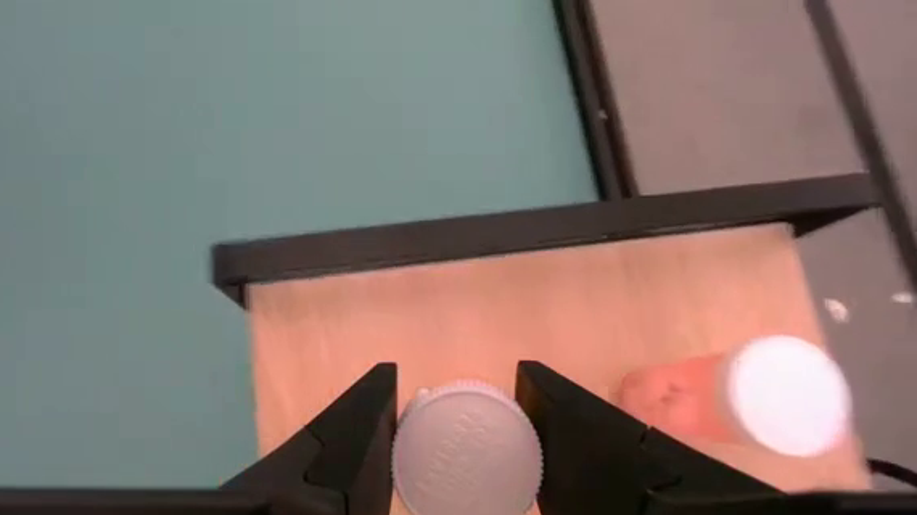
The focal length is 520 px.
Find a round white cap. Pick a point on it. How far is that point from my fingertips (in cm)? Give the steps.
Where the fingertips would meet: pixel (454, 380), depth ≈ 10.9 cm
Round white cap: pixel (790, 401), depth ≈ 11.4 cm
Forward = object depth - fingertip depth = 11.4 - 10.9 = 0.5 cm
Right of the fingertips ≈ 7.5 cm
Down from the fingertips ≈ 0.6 cm
Distance = √(forward² + right² + down²) = √(0.5² + 7.5² + 0.6²) = 7.5 cm
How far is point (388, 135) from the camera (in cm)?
35.6
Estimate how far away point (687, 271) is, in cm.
18.2
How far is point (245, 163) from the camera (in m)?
0.346
